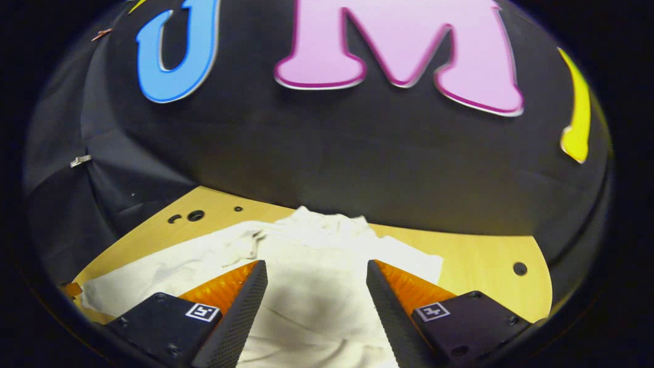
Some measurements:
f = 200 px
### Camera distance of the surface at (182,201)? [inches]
approximately 20.3 in

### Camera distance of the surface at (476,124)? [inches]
approximately 8.9 in

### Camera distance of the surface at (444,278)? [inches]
approximately 11.7 in

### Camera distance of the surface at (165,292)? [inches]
approximately 8.5 in

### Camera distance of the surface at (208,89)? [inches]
approximately 11.2 in

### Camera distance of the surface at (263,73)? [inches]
approximately 9.7 in

